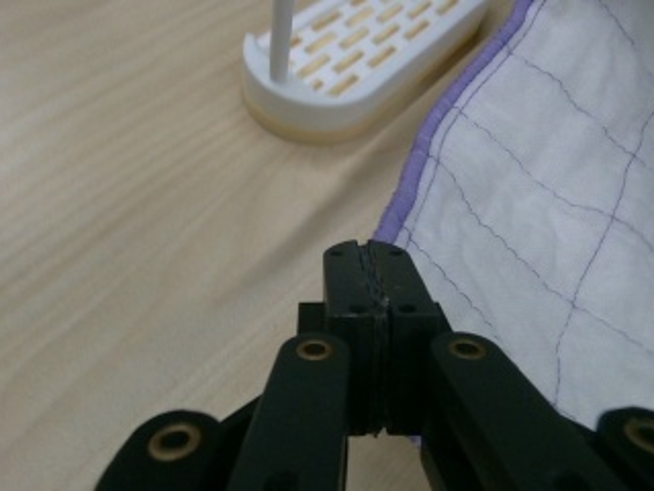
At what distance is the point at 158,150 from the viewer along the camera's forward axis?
0.19m

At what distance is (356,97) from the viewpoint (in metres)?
0.19

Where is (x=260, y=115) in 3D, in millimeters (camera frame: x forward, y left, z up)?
(198, 30, 58)

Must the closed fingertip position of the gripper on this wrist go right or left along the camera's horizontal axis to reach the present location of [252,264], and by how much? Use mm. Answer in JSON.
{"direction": "left", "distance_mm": 39}

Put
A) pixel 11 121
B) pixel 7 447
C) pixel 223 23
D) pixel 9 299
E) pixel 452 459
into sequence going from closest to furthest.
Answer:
pixel 452 459 → pixel 7 447 → pixel 9 299 → pixel 11 121 → pixel 223 23

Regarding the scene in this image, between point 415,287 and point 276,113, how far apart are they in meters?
0.12

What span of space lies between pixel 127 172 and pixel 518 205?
0.549ft

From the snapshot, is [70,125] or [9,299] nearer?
[9,299]

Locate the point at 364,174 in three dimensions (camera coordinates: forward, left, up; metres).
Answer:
(0.196, -0.017, 0.031)

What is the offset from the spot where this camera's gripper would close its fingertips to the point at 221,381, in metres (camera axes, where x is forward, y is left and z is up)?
(0.035, 0.045, -0.039)

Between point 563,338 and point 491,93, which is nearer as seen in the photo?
point 563,338

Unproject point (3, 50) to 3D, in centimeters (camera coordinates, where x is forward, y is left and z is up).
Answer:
(20.6, 15.3, 9.2)

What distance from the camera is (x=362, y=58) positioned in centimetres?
21.4

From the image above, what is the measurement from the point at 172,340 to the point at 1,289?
0.206 feet

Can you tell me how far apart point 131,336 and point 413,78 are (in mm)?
173

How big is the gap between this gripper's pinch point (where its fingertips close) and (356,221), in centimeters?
7.3

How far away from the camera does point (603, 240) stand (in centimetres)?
19.2

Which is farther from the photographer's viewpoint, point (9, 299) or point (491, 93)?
point (491, 93)

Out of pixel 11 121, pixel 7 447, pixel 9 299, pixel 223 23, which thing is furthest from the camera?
pixel 223 23

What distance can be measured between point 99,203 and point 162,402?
8.3 centimetres

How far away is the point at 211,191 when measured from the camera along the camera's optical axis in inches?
7.18

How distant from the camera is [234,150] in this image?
0.637 feet

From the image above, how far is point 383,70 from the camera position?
19.6cm

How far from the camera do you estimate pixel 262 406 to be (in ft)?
0.20

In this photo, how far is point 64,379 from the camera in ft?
0.46

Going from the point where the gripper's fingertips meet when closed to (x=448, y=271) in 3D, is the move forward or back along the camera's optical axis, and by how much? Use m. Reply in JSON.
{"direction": "forward", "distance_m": 0.062}

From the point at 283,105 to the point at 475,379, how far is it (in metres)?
0.15
